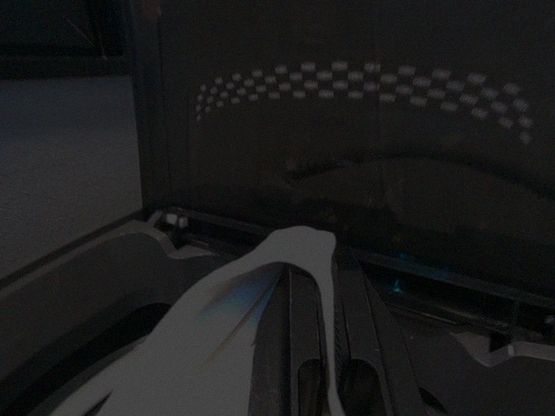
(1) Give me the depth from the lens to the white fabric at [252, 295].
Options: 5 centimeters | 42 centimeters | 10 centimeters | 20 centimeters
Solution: 10 centimeters
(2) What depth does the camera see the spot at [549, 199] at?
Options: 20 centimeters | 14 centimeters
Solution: 20 centimeters
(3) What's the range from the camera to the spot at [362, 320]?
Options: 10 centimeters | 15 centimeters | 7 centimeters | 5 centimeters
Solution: 7 centimeters
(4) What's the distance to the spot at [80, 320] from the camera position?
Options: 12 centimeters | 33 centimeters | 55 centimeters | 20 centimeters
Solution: 33 centimeters
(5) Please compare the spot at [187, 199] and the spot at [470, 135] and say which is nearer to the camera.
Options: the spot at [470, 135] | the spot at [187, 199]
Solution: the spot at [470, 135]
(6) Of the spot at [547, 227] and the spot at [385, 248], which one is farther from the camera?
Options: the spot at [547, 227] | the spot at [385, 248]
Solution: the spot at [385, 248]
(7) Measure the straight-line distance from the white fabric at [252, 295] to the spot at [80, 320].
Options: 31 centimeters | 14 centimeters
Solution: 31 centimeters
